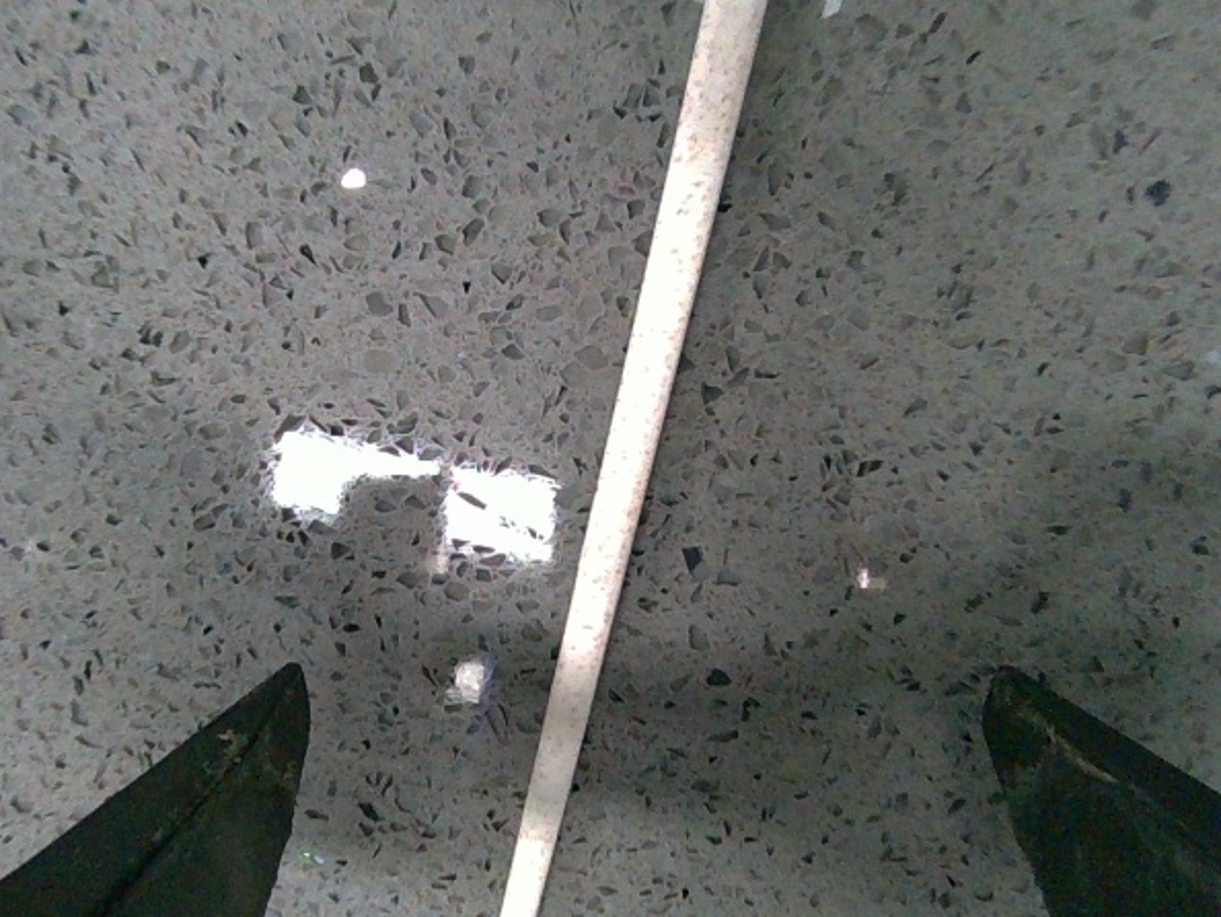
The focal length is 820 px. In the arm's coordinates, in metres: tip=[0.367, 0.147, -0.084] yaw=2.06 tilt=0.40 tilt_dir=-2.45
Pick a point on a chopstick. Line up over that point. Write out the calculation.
Chopstick: pixel (625, 494)
Where the gripper would land: (628, 661)
Offset right in the image: about 0.000 m
Offset up in the image: about 0.023 m
Image right, in the arm's axes = (cos(yaw), sin(yaw)) = (cos(2.06), sin(2.06)) = (-0.470, 0.883)
Image up, in the arm's axes = (-sin(yaw), cos(yaw)) = (-0.883, -0.470)
Move = offset right * image right + offset up * image up = 0.000 * (-0.470, 0.883) + 0.023 * (-0.883, -0.470) = (-0.020, -0.011) m
Goal = tip + move = (0.367, 0.147) + (-0.020, -0.011) = (0.347, 0.136) m
Length of the move = sqrt((-0.020)^2 + (-0.011)^2) = 0.023 m
Lined up before the move (within 0.02 m)? 0.023 >= 0.02, so no
